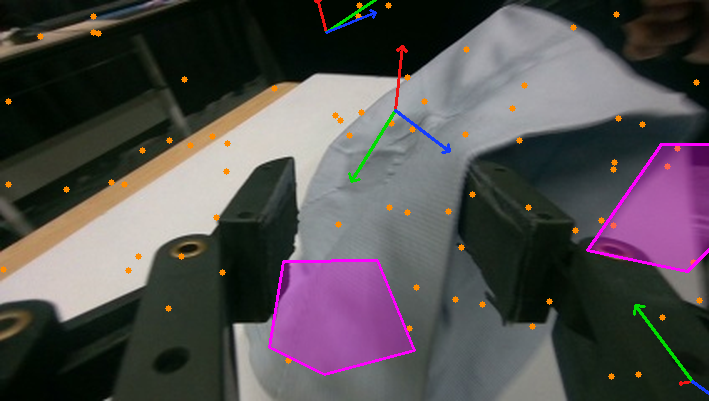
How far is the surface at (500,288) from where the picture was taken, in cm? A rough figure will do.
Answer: ~9 centimeters
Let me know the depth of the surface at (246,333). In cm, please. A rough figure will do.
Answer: ~24 centimeters
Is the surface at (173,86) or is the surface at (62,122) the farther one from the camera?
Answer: the surface at (173,86)
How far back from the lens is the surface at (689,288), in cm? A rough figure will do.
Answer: ~22 centimeters
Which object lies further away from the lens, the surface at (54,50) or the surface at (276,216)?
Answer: the surface at (54,50)
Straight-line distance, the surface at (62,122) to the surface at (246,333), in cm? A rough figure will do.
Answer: ~202 centimeters
